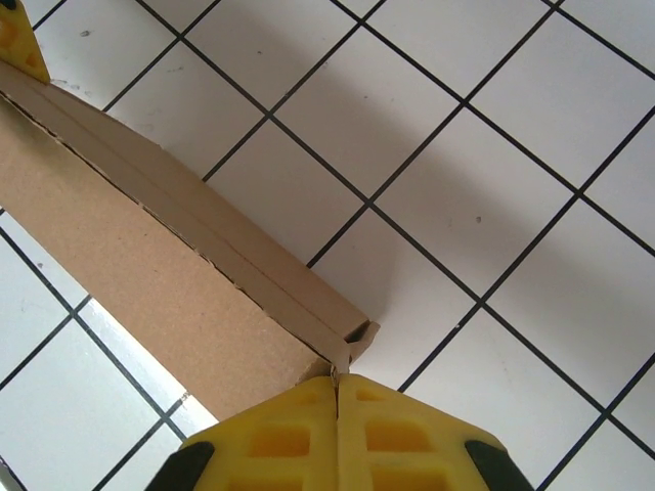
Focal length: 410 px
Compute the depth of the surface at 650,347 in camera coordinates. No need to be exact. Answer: 25 cm
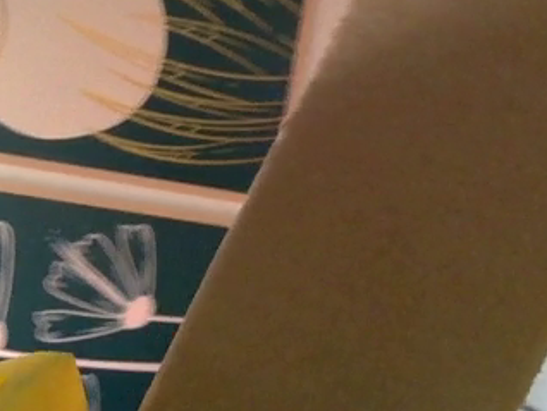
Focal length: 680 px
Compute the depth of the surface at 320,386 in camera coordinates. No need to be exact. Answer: 9 cm
